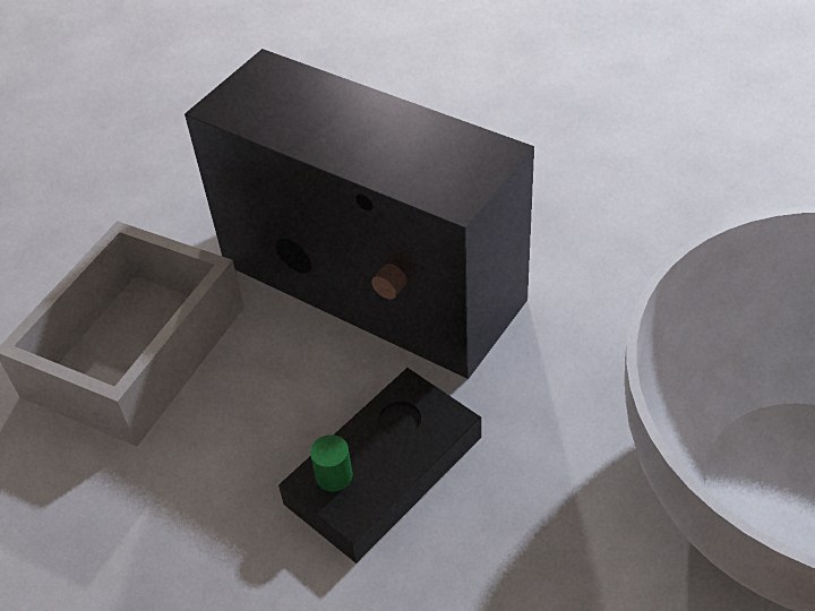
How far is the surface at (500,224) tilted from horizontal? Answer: 90 deg
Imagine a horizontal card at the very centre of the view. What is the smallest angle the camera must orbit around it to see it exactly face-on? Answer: 42 deg
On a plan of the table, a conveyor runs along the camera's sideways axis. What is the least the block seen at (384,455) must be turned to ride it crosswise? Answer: 45 deg
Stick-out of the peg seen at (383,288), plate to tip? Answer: 1.2 centimeters
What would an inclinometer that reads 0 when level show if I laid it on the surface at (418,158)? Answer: 0 deg
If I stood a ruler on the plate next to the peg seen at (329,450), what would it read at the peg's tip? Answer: 2.4 centimeters
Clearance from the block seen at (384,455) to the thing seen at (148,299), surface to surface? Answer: 10.0 centimeters
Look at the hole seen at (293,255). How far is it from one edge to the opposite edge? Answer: 2.8 centimeters
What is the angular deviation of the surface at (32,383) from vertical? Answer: 0 deg
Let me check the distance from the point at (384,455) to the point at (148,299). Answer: 21.3 centimeters
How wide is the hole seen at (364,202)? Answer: 1.2 centimeters
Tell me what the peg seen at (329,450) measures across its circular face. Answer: 2.0 centimeters
